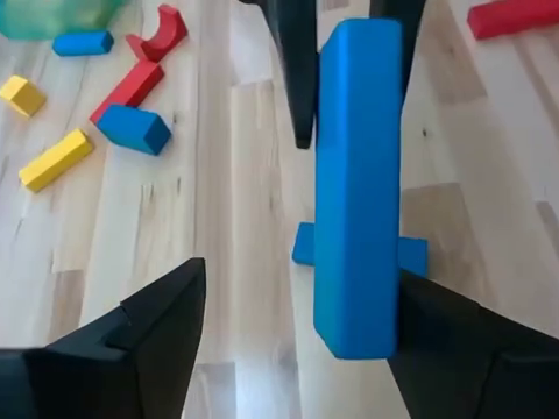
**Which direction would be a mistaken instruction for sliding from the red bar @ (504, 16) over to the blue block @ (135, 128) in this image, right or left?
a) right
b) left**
a)

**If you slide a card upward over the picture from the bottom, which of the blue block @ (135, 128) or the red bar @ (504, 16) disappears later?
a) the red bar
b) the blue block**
a)

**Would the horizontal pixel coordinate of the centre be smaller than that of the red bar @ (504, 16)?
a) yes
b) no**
a)

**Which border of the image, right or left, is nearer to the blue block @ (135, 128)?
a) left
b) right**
a)

